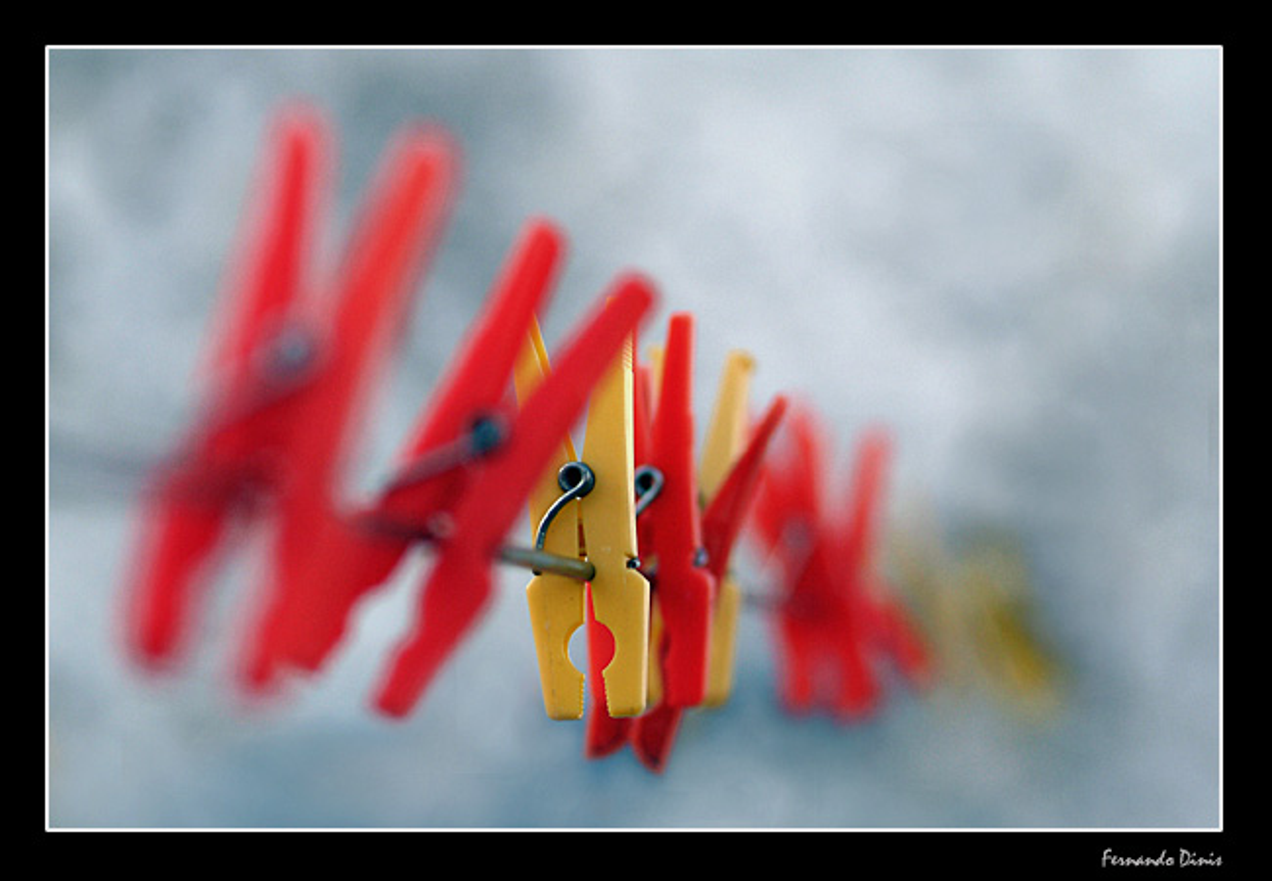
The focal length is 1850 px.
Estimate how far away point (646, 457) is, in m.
0.339
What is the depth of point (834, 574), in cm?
47.6
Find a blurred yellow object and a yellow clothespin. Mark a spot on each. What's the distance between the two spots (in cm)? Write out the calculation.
Blurred yellow object: at (979, 617), depth ≈ 61.4 cm
Yellow clothespin: at (593, 543), depth ≈ 31.9 cm
Gap in the image plane ≈ 12.8 cm
Depth gap = 61.4 - 31.9 = 29.5 cm
Straight-line distance = sqrt(gap in the image plane^2 + depth gap^2) = sqrt(12.8^2 + 29.5^2) = 32.2 cm
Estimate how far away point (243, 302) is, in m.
0.230
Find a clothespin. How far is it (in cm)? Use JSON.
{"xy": [284, 384], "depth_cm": 23.1}
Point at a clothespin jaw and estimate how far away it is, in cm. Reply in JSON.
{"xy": [347, 378], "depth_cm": 23.3}
